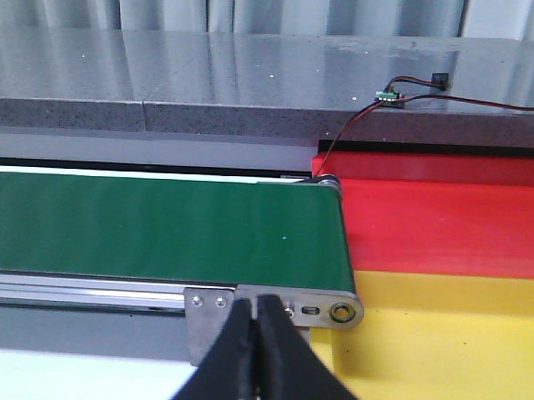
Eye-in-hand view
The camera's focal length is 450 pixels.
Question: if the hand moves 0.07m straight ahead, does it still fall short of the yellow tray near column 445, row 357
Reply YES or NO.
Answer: YES

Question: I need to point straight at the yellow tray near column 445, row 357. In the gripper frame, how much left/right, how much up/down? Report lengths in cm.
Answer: right 13.3cm and down 14.1cm

